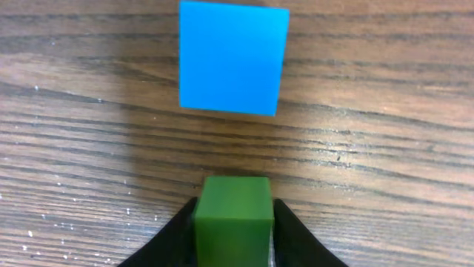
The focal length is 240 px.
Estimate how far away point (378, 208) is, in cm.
10.4
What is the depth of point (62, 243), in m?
0.120
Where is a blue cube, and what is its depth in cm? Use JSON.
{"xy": [232, 34], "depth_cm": 6.7}
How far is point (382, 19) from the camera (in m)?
0.079
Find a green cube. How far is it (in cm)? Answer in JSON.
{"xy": [234, 211], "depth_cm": 8.0}
